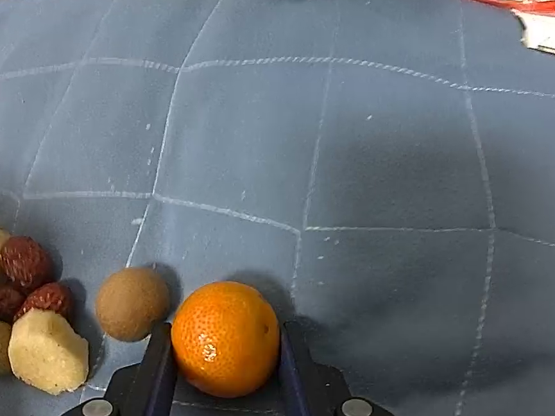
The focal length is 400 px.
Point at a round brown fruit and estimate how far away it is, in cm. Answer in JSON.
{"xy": [133, 298], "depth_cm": 12.4}
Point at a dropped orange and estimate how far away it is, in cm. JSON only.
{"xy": [225, 336], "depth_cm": 10.3}
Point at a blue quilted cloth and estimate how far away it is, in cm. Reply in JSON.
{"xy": [514, 241], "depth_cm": 11.2}
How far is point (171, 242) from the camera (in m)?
0.142
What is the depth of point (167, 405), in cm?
9.3
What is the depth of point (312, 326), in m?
0.121
